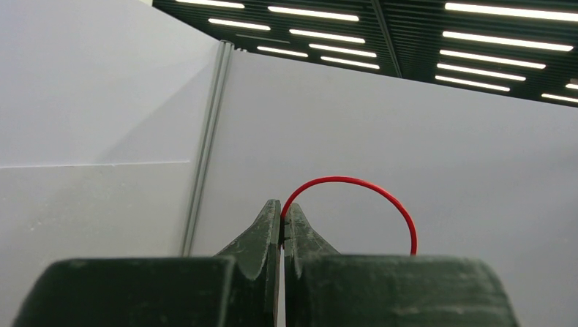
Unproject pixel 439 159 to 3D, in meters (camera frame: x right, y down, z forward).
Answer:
(0.358, -0.008, 0.753)

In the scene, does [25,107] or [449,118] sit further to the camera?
[449,118]

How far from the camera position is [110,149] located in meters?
0.699

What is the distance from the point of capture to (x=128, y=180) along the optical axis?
76.5cm

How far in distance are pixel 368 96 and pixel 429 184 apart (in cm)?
26.6

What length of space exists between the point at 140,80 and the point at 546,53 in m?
4.253

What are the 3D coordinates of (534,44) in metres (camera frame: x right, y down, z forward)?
(2.538, -1.225, 3.280)

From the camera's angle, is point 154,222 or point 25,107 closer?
point 25,107

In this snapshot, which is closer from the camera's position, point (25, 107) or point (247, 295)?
point (247, 295)

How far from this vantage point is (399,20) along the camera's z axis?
133.17 inches

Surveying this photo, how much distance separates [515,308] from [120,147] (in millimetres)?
961

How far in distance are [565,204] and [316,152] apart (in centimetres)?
55.9

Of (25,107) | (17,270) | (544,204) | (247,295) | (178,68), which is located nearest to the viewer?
(247,295)

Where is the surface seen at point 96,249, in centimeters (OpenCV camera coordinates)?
(-45.4, 20.3, 73.0)

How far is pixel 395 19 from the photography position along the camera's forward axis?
338.2 cm

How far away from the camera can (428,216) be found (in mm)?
761

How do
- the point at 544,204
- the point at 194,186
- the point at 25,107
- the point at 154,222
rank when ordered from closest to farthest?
the point at 25,107 → the point at 544,204 → the point at 154,222 → the point at 194,186

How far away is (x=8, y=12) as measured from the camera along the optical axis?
473 mm

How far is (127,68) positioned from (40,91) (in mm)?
182

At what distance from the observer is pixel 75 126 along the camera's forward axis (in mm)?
614

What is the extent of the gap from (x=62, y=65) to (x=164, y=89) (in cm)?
24.8

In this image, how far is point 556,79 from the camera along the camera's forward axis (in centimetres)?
396.0

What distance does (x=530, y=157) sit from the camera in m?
0.685
